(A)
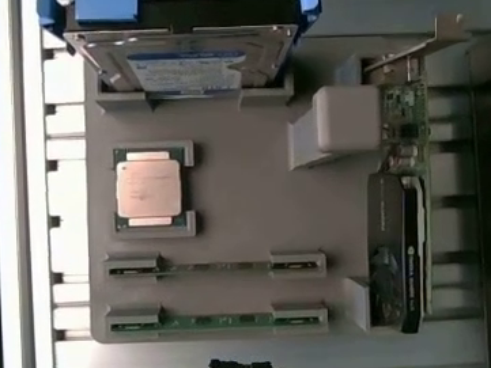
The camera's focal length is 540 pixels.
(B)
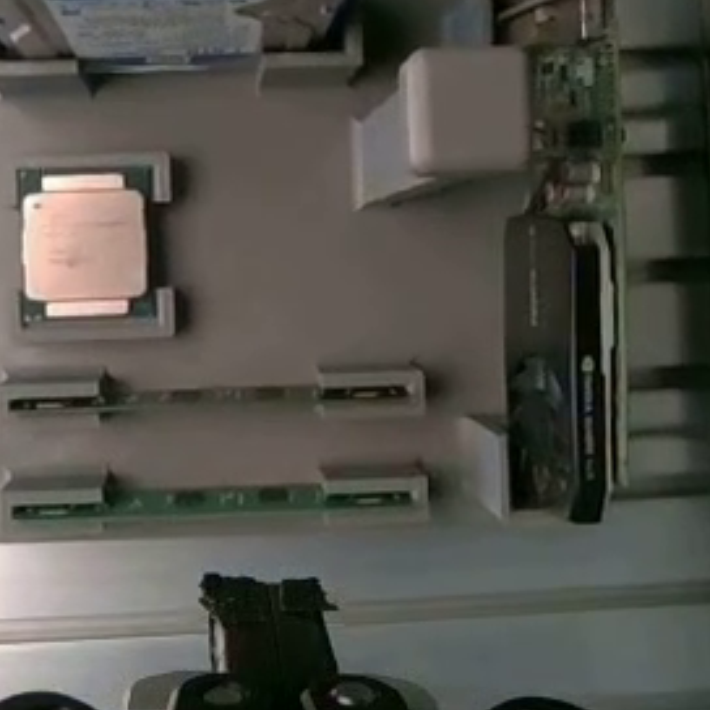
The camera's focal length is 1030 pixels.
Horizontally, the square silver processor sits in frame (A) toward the left.
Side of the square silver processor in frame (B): left.
